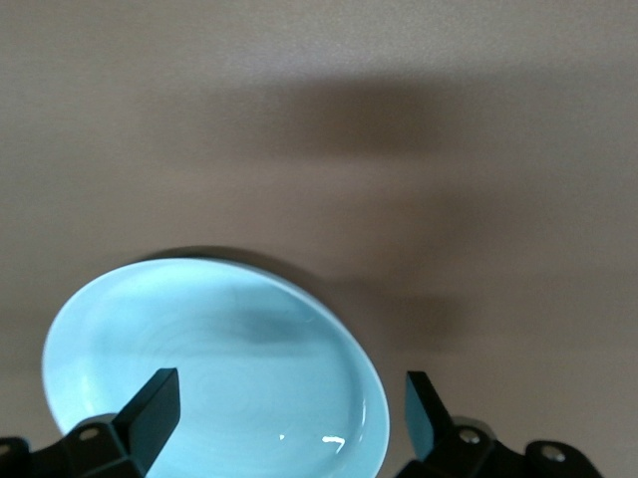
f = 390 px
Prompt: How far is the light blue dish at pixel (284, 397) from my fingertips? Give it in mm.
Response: 57

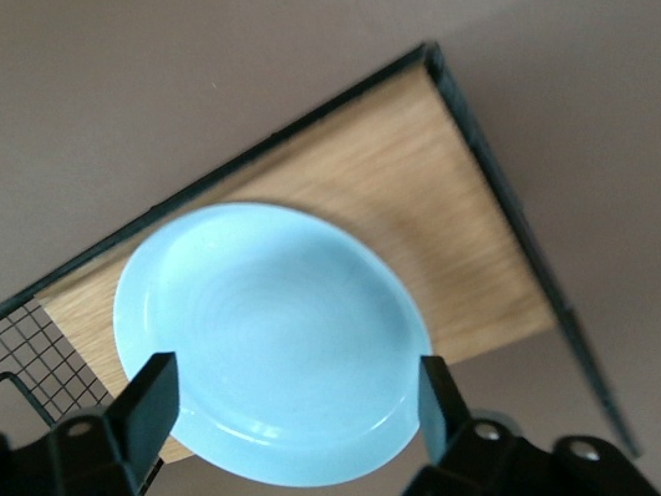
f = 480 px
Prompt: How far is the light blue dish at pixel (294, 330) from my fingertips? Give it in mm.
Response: 116

